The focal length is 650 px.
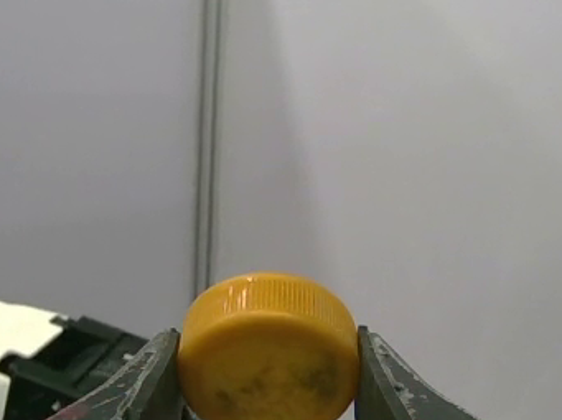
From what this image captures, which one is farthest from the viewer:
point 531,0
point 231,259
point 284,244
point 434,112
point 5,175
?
point 231,259

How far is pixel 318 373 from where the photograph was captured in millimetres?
131

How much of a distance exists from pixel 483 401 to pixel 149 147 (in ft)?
2.013

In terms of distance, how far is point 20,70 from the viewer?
853 millimetres

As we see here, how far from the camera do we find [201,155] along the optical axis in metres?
1.085

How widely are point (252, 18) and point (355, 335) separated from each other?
0.927 metres

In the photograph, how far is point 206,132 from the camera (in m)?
1.079

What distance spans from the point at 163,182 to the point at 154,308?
218 millimetres

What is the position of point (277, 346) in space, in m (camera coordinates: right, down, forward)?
(-0.001, 0.027, 0.128)

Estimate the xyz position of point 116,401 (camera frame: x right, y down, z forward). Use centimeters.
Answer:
(-2.6, 3.0, 9.9)

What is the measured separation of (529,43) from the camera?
28.16 inches

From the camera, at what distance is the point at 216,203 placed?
111.3cm

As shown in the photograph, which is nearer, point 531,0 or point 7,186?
point 531,0

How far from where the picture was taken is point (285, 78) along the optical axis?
38.29 inches

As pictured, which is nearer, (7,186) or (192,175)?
(7,186)

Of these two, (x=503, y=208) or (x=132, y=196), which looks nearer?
(x=503, y=208)

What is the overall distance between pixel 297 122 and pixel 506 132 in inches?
12.85

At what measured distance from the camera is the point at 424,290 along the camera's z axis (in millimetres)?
840

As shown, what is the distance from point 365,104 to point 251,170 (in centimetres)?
24.5

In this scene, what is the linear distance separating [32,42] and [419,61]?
1.633 feet

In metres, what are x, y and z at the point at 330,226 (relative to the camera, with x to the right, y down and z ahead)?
(0.072, 0.025, 0.941)

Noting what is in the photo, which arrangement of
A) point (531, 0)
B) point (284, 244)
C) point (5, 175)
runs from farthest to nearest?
point (284, 244) > point (5, 175) > point (531, 0)

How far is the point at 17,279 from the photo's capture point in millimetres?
907
